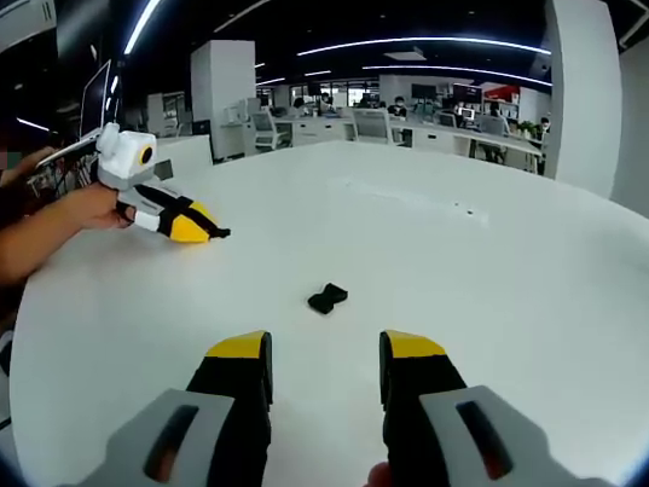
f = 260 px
Tell me the distance from the viewpoint to the point at column 424, row 131. (Unit: metres)
In this image, the depth of the point at column 424, row 131 is roughly 2.00 meters.

Depth of the point at column 272, row 91 from the viewer, in metres?
In camera coordinates, the point at column 272, row 91 has a depth of 4.89 meters.

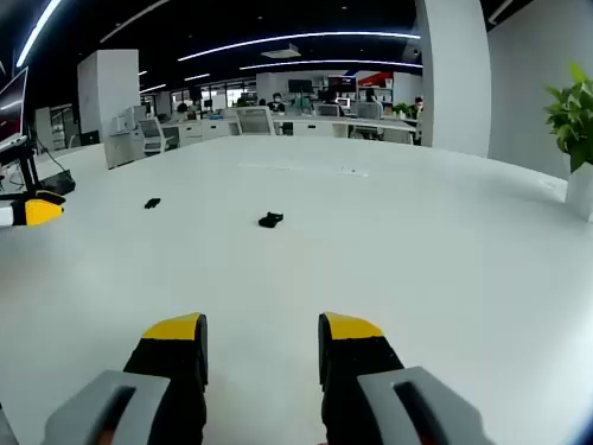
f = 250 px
Tell me the distance from the viewpoint to the point at column 210, row 74. (Unit: metres)
In this image, the depth of the point at column 210, row 74 is roughly 4.46 meters.

Depth of the point at column 461, row 243 from the viewer, in metres?
In camera coordinates, the point at column 461, row 243 has a depth of 0.25 meters.

